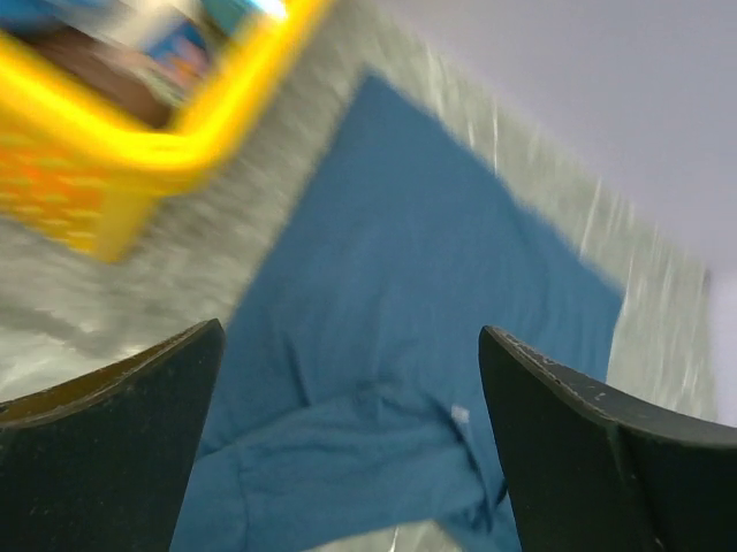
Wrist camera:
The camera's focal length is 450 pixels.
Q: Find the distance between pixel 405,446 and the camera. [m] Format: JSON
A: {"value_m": 0.418}
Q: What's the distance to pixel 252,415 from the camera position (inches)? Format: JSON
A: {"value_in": 13.9}
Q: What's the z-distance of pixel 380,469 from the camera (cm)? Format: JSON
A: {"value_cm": 39.9}
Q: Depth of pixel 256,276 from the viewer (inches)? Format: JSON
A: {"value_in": 15.3}
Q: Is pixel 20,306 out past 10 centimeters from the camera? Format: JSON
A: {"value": true}
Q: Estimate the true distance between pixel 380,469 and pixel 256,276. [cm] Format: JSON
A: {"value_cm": 20.3}
